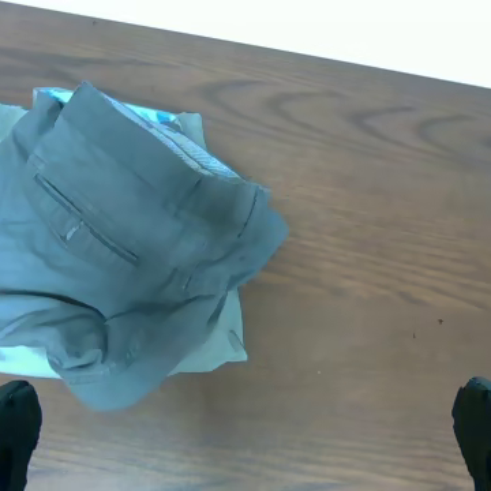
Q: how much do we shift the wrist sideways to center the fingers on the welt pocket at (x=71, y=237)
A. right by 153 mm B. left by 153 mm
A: B.
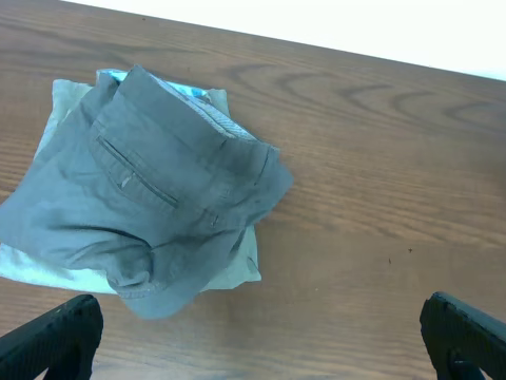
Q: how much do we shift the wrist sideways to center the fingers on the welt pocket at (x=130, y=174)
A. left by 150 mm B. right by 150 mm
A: A.
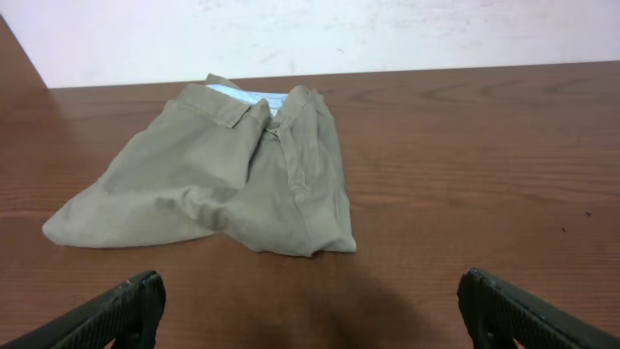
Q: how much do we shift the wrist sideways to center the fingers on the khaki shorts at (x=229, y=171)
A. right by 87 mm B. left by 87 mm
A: B.
